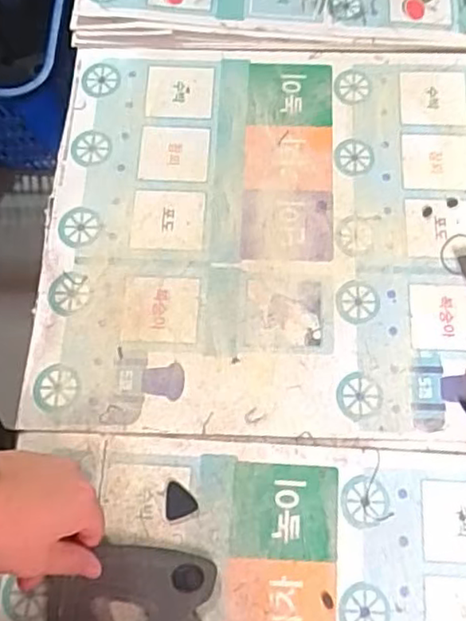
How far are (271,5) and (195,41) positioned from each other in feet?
0.324

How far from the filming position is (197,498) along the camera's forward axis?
0.535 metres

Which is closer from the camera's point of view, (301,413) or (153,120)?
(301,413)

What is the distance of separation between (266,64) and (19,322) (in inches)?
36.29

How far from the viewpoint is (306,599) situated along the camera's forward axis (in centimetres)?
51.2

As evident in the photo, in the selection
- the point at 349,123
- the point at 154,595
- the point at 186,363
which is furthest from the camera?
the point at 349,123

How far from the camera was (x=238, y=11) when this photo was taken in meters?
0.661

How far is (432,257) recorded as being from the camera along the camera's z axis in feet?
1.908

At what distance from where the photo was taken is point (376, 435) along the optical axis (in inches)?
21.35

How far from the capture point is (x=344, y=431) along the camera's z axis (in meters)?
0.544

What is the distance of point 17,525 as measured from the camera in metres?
0.437

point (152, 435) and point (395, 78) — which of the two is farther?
point (395, 78)

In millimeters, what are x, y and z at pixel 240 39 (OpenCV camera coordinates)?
(7, -291, 652)

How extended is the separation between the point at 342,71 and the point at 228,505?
17.29 inches

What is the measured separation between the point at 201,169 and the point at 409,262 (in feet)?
0.724

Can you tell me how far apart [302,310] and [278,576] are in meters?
0.217

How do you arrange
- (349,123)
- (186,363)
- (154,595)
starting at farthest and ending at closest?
(349,123), (186,363), (154,595)

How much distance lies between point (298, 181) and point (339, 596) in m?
0.364

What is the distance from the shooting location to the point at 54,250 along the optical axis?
596mm

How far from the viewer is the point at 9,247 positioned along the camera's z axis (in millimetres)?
1440

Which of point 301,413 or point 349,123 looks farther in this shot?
point 349,123

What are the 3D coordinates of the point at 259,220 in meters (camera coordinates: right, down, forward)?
(0.025, -0.087, 0.599)

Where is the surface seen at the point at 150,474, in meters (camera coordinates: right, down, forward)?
(-0.068, 0.134, 0.542)
